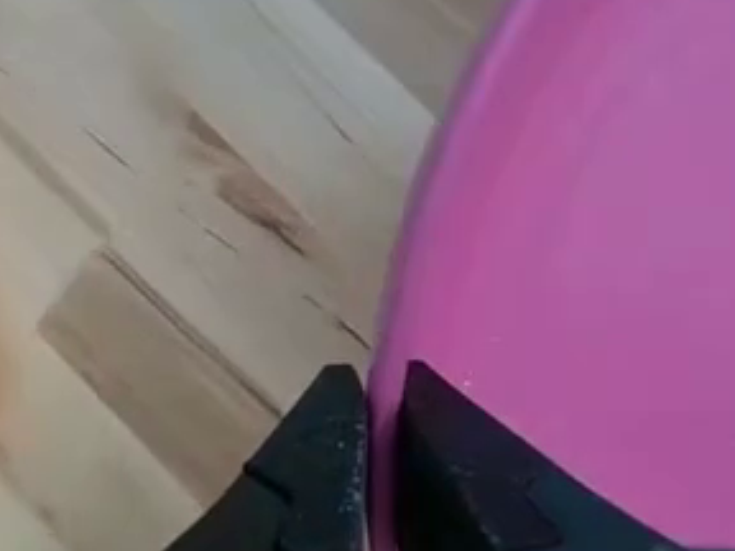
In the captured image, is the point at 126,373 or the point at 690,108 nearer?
the point at 690,108

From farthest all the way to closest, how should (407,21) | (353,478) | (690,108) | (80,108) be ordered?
(80,108) → (407,21) → (690,108) → (353,478)

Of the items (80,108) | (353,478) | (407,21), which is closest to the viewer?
(353,478)

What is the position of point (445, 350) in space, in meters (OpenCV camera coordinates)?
(0.011, 0.011, 0.118)

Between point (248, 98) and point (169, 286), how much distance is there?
60 millimetres

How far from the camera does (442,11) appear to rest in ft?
0.684

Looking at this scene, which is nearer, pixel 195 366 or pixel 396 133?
pixel 396 133

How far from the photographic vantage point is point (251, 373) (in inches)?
9.39

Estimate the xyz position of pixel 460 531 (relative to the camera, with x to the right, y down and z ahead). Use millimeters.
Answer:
(8, 22, 71)

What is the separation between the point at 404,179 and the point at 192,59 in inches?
2.68

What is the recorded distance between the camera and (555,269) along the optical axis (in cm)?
12.4

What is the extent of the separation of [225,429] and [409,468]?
166 millimetres

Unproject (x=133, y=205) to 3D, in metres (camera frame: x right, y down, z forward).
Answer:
(-0.069, -0.021, 0.237)

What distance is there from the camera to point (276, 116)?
223mm

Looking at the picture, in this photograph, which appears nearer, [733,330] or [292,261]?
[733,330]

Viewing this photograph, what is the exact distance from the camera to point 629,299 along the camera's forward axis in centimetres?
12.9

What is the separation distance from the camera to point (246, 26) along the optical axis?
0.722 feet

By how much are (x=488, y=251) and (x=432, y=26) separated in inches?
4.26

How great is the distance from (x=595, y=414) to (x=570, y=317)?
0.016 m

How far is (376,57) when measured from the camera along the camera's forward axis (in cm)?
21.4

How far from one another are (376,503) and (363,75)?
0.145 m

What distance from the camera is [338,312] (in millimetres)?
229

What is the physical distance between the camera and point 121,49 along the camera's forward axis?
23.0 cm
